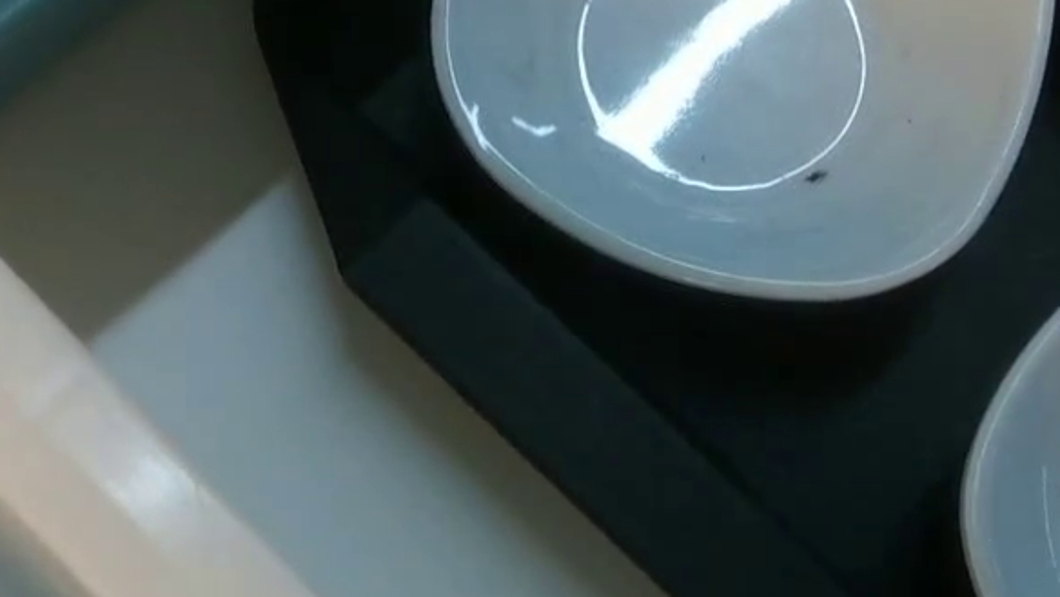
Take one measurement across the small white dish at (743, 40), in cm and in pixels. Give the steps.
Real size ≈ 12.8 cm
Edge pixels: (440, 86), (1039, 86)
Size in the image = 1039 - 440 = 599 px
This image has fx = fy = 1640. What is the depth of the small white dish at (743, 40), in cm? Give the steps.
Depth = focal length * real size / size in the image = 1640 * 12.8 / 599 = 35.0 cm
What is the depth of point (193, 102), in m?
0.353
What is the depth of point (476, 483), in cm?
34.4
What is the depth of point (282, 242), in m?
0.350
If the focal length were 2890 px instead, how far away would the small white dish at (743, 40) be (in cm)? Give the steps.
Depth = focal length * real size / size in the image = 2890 * 12.8 / 599 = 61.8 cm
